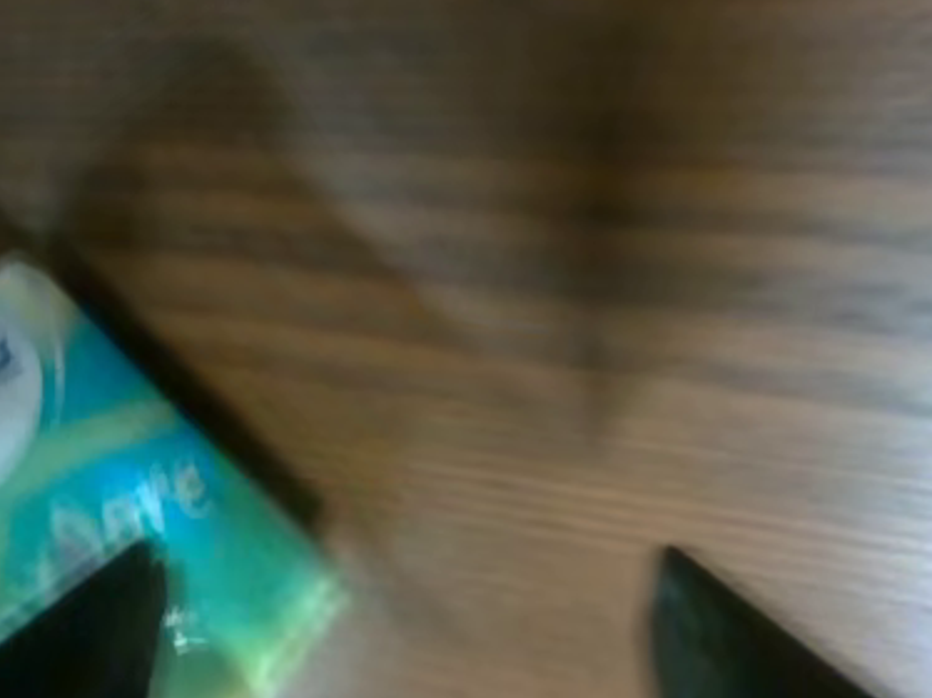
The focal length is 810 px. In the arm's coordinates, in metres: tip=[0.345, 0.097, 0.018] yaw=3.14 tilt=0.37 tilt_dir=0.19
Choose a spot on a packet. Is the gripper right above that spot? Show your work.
Packet: at (1, 454)
Where the gripper would land: (468, 445)
Error right in the image: about -0.057 m
Error up in the image: about 0.003 m
Image right, in the arm's axes = (cos(yaw), sin(yaw)) = (cos(3.14), sin(3.14)) = (-1.000, 0.002)
Image up, in the arm's axes = (-sin(yaw), cos(yaw)) = (-0.002, -1.000)
Move = error right * image right + error up * image up = -0.057 * (-1.000, 0.002) + 0.003 * (-0.002, -1.000) = (0.057, -0.003) m
Target = tip + move = (0.345, 0.097) + (0.057, -0.003) = (0.402, 0.094) m
Length of the move = sqrt(0.057^2 + (-0.003)^2) = 0.057 m
Lined up (within 0.02 m)? 0.057 >= 0.02, so no
